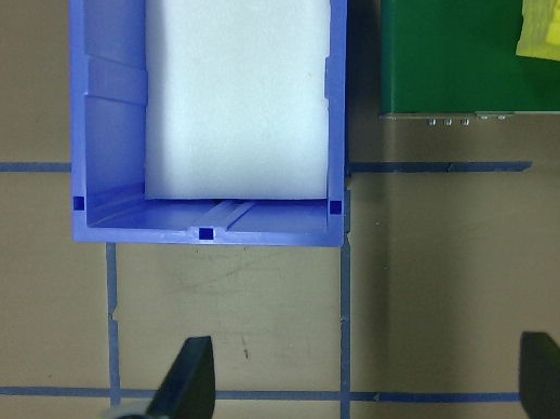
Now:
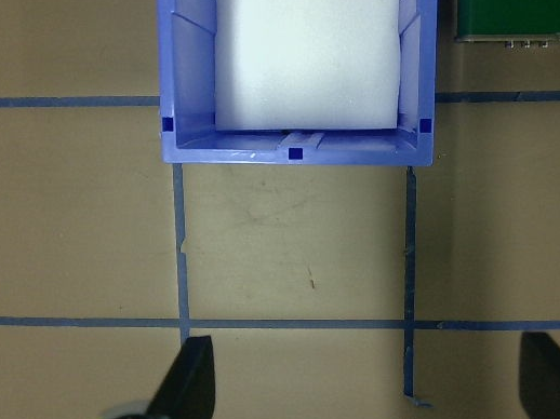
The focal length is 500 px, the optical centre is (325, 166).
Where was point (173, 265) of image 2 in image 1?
[105, 333]
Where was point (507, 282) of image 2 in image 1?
[443, 353]
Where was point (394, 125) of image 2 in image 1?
[324, 196]
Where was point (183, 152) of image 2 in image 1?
[94, 231]
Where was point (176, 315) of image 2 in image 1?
[107, 385]
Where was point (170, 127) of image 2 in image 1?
[81, 206]
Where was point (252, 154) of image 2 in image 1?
[162, 234]
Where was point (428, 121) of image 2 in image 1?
[338, 203]
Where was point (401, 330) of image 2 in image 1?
[337, 402]
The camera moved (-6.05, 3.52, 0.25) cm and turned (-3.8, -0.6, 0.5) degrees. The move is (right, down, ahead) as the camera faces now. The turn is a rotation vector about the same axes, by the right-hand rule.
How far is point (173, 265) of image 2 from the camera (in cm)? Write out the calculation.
In image 1: (105, 333)
Lens distortion: small
Corrected for the turn = (105, 333) rotated by (3.8, 0.6, -0.5) degrees = (117, 298)
Parallax in x = 117 - 173 = -56 px
Pixels from centre = 117 - 325 = -208 px
Depth = (focal length * move right - pixels from centre * move ahead) / parallax = (500 * (-6.05) - (-208) * 0.25) / (-56) = (-3025 - (-52)) / (-56) = -2973 / (-56) = 53.1 cm
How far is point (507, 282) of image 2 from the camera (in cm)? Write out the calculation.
In image 1: (443, 353)
Lens distortion: small
Corrected for the turn = (443, 353) rotated by (3.8, 0.6, -0.5) degrees = (447, 315)
Parallax in x = 447 - 507 = -60 px
Pixels from centre = 447 - 325 = 122 px
Depth = (focal length * move right - pixels from centre * move ahead) / parallax = (500 * (-6.05) - 122 * 0.25) / (-60) = (-3025 - 30.5) / (-60) = -3055.5 / (-60) = 50.9 cm
